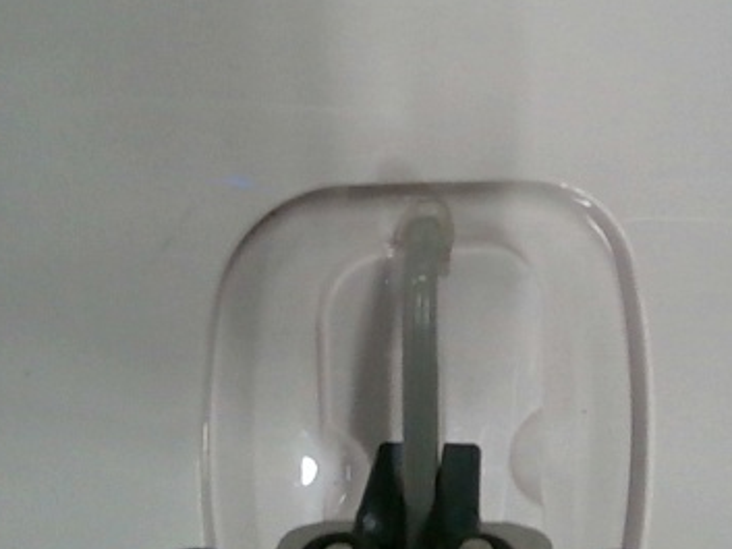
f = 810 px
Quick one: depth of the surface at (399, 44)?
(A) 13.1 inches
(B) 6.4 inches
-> (B)
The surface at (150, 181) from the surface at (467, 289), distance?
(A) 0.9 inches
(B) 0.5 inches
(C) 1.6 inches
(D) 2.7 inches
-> (D)
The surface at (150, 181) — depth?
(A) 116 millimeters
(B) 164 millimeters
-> (B)
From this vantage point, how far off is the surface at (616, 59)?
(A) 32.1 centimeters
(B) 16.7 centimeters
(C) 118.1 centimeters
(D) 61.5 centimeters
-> (B)
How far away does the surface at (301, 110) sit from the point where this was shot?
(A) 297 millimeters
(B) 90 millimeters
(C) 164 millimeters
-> (C)
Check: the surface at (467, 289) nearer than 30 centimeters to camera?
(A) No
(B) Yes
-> (B)
